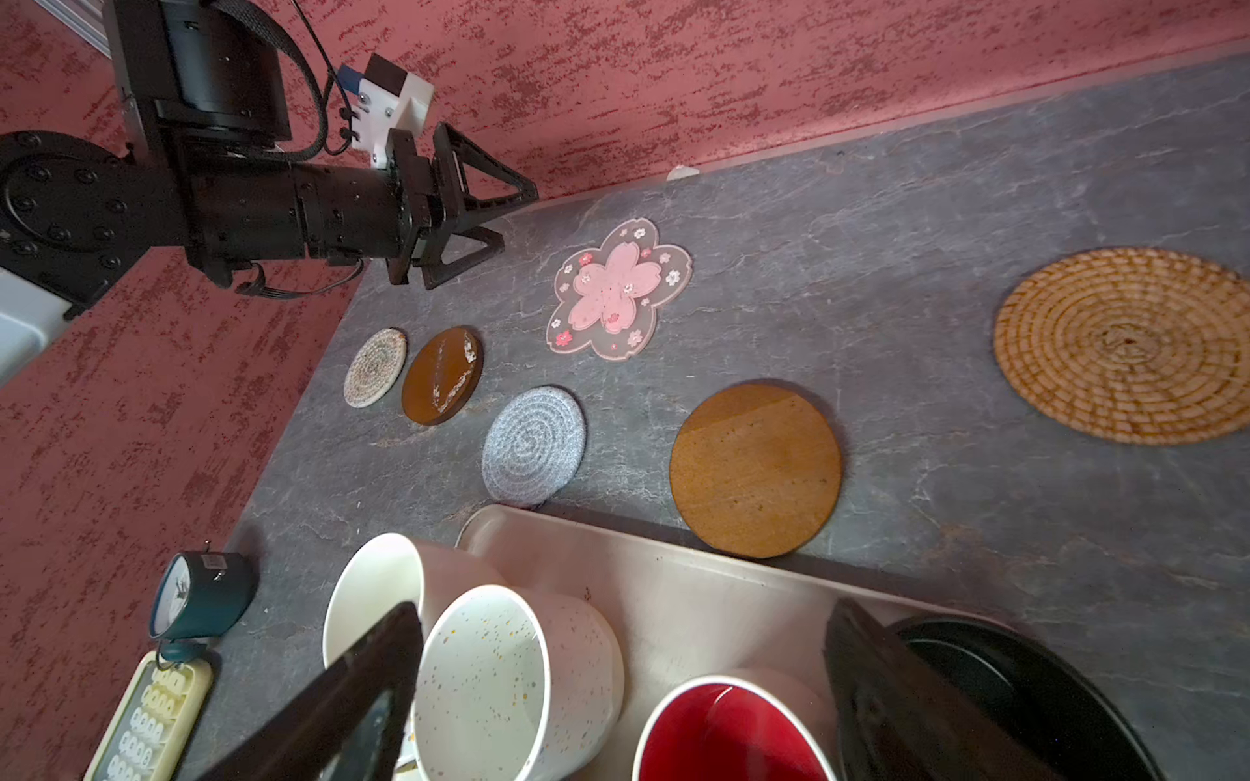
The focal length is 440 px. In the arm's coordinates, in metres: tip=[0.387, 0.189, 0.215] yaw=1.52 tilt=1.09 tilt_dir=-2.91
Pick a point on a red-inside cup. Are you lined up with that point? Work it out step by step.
Red-inside cup: pixel (722, 736)
Going straight down, the gripper lands at: (785, 659)
Offset right in the image ≈ -0.036 m
Offset up in the image ≈ -0.034 m
Image right, in the arm's axes = (cos(yaw), sin(yaw)) = (cos(1.52), sin(1.52)) = (0.051, 0.999)
Image up, in the arm's axes = (-sin(yaw), cos(yaw)) = (-0.999, 0.051)
Move = offset right * image right + offset up * image up = -0.036 * (0.051, 0.999) + (-0.034) * (-0.999, 0.051) = (0.032, -0.038) m
New position = tip + move = (0.387, 0.189) + (0.032, -0.038) = (0.419, 0.151) m
Distance to move = sqrt(0.032^2 + (-0.038)^2) = 0.050 m
Lined up (within 0.02 m)? 0.050 >= 0.02, so no
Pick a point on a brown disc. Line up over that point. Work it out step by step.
Brown disc: pixel (757, 457)
Going straight down, the gripper lands at: (785, 659)
Offset right in the image ≈ 0.005 m, after correcting for the viewing angle (in raw pixels, the point is left of the landing spot)
Offset up in the image ≈ 0.106 m
Image right, in the arm's axes = (cos(yaw), sin(yaw)) = (cos(1.52), sin(1.52)) = (0.051, 0.999)
Image up, in the arm's axes = (-sin(yaw), cos(yaw)) = (-0.999, 0.051)
Move = offset right * image right + offset up * image up = 0.005 * (0.051, 0.999) + 0.106 * (-0.999, 0.051) = (-0.106, 0.010) m
New position = tip + move = (0.387, 0.189) + (-0.106, 0.010) = (0.281, 0.199) m
Distance to move = sqrt((-0.106)^2 + 0.010^2) = 0.106 m
Already lined up (within 0.02 m)? 0.106 >= 0.02, so no
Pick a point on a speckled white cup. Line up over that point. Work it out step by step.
Speckled white cup: pixel (523, 668)
Going straight down, the gripper lands at: (785, 659)
Offset right in the image ≈ -0.173 m
Offset up in the image ≈ -0.006 m
Image right, in the arm's axes = (cos(yaw), sin(yaw)) = (cos(1.52), sin(1.52)) = (0.051, 0.999)
Image up, in the arm's axes = (-sin(yaw), cos(yaw)) = (-0.999, 0.051)
Move = offset right * image right + offset up * image up = -0.173 * (0.051, 0.999) + (-0.006) * (-0.999, 0.051) = (-0.003, -0.173) m
New position = tip + move = (0.387, 0.189) + (-0.003, -0.173) = (0.384, 0.016) m
Distance to move = sqrt((-0.003)^2 + (-0.173)^2) = 0.173 m
Already lined up (within 0.02 m)? 0.173 >= 0.02, so no
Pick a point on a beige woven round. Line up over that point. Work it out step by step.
Beige woven round: pixel (1122, 332)
Going straight down, the gripper lands at: (785, 659)
Offset right in the image ≈ 0.199 m
Offset up in the image ≈ 0.138 m
Image right, in the arm's axes = (cos(yaw), sin(yaw)) = (cos(1.52), sin(1.52)) = (0.051, 0.999)
Image up, in the arm's axes = (-sin(yaw), cos(yaw)) = (-0.999, 0.051)
Move = offset right * image right + offset up * image up = 0.199 * (0.051, 0.999) + 0.138 * (-0.999, 0.051) = (-0.128, 0.206) m
New position = tip + move = (0.387, 0.189) + (-0.128, 0.206) = (0.259, 0.395) m
Distance to move = sqrt((-0.128)^2 + 0.206^2) = 0.243 m
Already lined up (within 0.02 m)? 0.243 >= 0.02, so no
